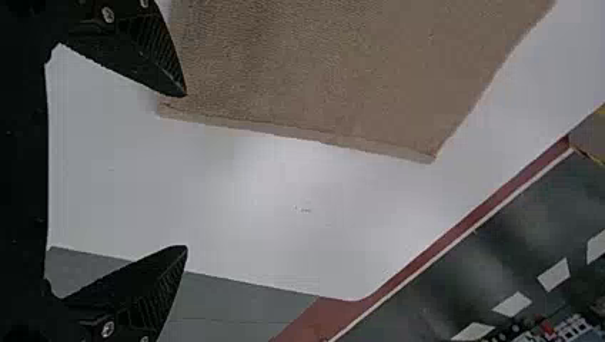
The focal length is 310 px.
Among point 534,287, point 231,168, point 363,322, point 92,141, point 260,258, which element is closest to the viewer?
point 92,141

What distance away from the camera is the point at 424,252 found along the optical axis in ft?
8.95

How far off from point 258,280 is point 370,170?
21.8cm

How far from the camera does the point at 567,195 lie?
3273 mm

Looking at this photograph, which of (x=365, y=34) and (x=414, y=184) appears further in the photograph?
(x=414, y=184)

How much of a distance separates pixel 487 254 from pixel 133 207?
394.1 centimetres

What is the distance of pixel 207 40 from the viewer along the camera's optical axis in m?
0.23

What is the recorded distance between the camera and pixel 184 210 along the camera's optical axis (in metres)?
0.31

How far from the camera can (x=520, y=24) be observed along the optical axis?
32.8 cm

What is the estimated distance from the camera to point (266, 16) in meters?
0.23

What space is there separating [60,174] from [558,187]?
12.589 feet

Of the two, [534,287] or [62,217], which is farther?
[534,287]

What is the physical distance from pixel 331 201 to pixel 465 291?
14.885 ft

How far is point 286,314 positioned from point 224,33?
2.46 m

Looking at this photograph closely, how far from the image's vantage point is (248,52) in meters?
0.24

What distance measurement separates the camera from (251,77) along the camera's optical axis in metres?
0.26

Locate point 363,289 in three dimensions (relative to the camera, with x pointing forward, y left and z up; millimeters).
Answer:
(587, -106, -229)

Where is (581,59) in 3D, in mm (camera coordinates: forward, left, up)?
(411, -366, 148)

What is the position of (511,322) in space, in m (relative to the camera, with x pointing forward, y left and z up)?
(7.487, -4.988, -3.745)

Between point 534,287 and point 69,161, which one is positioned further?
point 534,287

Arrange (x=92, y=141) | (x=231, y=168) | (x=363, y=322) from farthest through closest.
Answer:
1. (x=363, y=322)
2. (x=231, y=168)
3. (x=92, y=141)

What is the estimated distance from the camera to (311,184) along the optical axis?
36.0cm

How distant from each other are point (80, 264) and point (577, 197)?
4511mm
